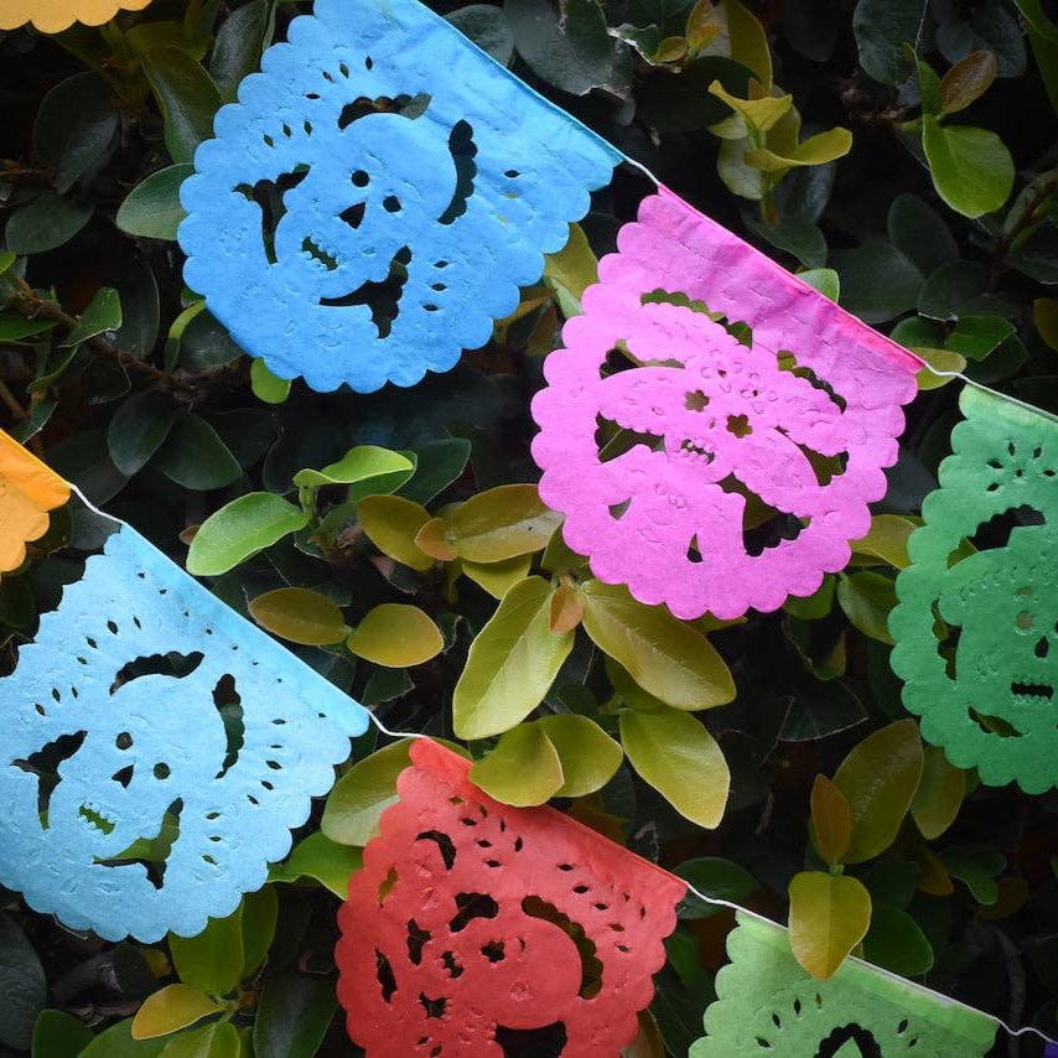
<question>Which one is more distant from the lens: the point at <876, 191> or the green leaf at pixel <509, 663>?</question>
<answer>point at <876, 191></answer>
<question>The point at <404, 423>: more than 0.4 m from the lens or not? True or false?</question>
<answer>true</answer>
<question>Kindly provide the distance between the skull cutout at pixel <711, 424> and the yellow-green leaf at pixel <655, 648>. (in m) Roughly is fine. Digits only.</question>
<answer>0.09</answer>
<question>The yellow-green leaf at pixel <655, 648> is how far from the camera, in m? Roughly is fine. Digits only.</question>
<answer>0.66</answer>
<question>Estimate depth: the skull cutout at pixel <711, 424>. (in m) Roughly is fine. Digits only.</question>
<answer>0.63</answer>
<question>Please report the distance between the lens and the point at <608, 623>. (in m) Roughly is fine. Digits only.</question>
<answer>0.67</answer>
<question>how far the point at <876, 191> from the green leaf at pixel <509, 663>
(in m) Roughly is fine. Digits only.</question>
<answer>0.27</answer>
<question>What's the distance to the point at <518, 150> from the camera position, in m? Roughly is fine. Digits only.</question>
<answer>0.65</answer>
